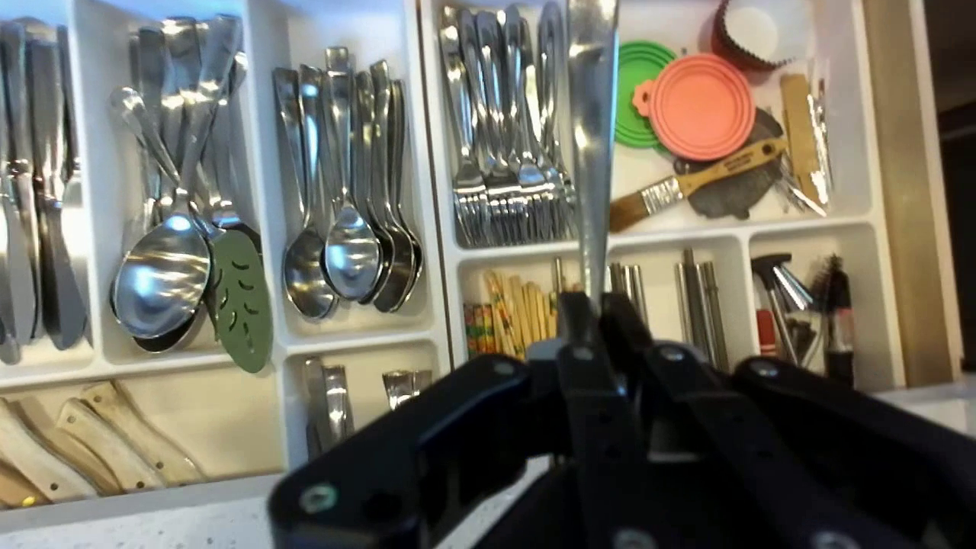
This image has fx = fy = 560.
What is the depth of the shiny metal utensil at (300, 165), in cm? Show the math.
Real size ≈ 19.8 cm
Endpoints: (293, 70), (313, 319)
Size in the image = √((313 - 293)² + (319 - 70)²) = 250 px
Distance = focal length · real size / size in the image = 560 · 19.8 / 250 = 44.4 cm
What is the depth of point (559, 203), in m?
0.451
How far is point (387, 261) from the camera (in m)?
0.430
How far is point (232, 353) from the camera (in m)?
0.394
